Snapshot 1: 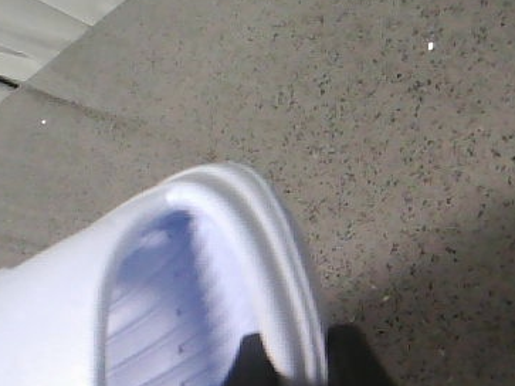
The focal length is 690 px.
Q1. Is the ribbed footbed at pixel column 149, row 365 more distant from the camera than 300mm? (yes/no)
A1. no

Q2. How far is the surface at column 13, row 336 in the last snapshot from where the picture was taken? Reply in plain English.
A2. From the look of it, the surface at column 13, row 336 in the last snapshot is 152mm from the camera.

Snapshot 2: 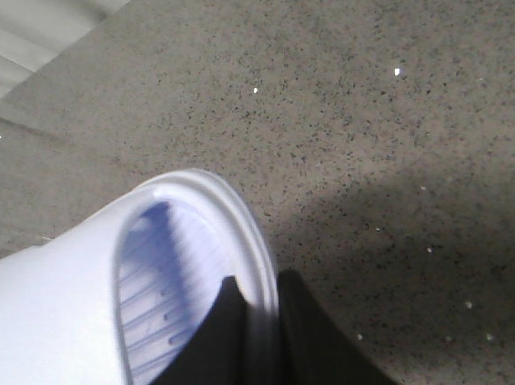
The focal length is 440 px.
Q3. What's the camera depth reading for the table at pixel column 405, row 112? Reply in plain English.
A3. In this image, the depth of the table at pixel column 405, row 112 is roughly 290mm.

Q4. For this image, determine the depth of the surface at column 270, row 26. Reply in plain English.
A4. The surface at column 270, row 26 sits 404mm from the camera.

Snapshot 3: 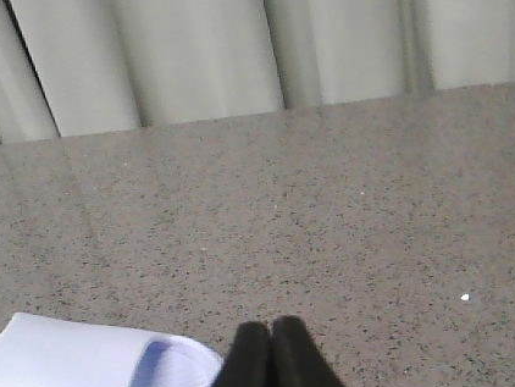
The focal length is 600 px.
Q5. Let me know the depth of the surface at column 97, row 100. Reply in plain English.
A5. The scene depth at the surface at column 97, row 100 is 670mm.

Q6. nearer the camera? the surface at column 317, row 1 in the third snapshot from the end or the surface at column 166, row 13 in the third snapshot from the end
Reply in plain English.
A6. Of the surface at column 317, row 1 in the third snapshot from the end and the surface at column 166, row 13 in the third snapshot from the end, nearest the camera position is the surface at column 317, row 1 in the third snapshot from the end.

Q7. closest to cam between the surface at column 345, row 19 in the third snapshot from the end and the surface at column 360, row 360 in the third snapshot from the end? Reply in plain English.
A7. In the comparison between the surface at column 345, row 19 in the third snapshot from the end and the surface at column 360, row 360 in the third snapshot from the end, the closer to the camera is the surface at column 360, row 360 in the third snapshot from the end.

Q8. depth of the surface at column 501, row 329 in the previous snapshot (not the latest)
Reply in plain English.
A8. The surface at column 501, row 329 in the previous snapshot (not the latest) is at a depth of 221mm.

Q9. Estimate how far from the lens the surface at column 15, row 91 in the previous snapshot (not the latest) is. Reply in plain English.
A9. From the lens, the surface at column 15, row 91 in the previous snapshot (not the latest) is about 808mm away.

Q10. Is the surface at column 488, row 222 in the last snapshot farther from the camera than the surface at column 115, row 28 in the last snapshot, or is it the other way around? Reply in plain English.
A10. Of the surface at column 488, row 222 in the last snapshot and the surface at column 115, row 28 in the last snapshot, the more distant from the viewpoint is the surface at column 115, row 28 in the last snapshot.

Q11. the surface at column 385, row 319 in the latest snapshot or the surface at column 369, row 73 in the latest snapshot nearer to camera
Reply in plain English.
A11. Between the surface at column 369, row 73 in the latest snapshot and the surface at column 385, row 319 in the latest snapshot, the nearer to the camera turns out to be the surface at column 385, row 319 in the latest snapshot.

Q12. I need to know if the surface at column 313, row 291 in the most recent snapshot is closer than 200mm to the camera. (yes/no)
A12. no

